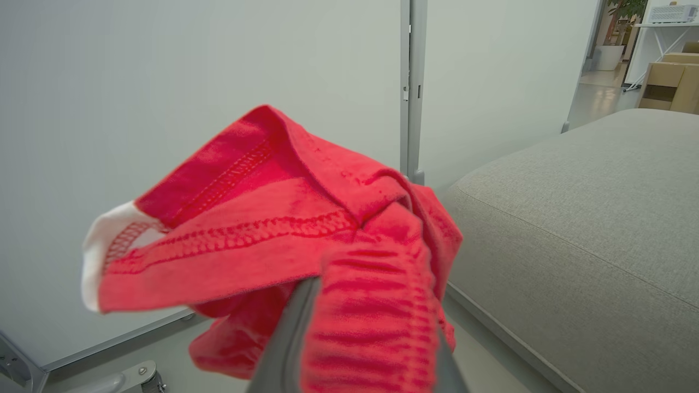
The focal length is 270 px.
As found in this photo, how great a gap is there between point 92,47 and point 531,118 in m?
1.316

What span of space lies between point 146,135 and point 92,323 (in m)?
0.430

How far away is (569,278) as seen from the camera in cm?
37.7

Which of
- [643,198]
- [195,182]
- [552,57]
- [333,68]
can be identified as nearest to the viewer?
[195,182]

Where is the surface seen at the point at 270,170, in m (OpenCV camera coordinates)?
(-0.030, -0.007, 0.100)

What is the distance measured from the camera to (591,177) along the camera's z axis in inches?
18.82

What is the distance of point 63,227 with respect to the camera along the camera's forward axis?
445mm

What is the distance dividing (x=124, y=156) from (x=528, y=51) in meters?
1.179

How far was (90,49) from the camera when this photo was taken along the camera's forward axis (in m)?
0.377

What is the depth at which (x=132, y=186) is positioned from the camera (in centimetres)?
47.8

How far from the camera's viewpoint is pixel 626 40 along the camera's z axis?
10.780ft

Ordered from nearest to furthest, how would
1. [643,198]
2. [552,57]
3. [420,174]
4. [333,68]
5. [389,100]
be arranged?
1. [643,198]
2. [333,68]
3. [389,100]
4. [420,174]
5. [552,57]

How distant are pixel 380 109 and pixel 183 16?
0.453m

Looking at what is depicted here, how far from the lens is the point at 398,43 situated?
0.652 metres

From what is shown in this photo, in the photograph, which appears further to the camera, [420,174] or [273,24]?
[420,174]

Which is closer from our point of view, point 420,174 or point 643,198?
point 643,198

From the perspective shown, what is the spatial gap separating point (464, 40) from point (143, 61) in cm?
76.7

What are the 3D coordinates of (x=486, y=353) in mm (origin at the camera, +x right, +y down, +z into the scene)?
(296, 361, 562)

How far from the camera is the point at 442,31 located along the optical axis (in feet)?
2.287

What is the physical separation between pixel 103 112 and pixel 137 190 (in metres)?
0.146

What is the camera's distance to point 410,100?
2.417 ft

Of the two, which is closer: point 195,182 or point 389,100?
point 195,182

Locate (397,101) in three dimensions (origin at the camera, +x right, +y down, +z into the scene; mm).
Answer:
(130, -230, 715)
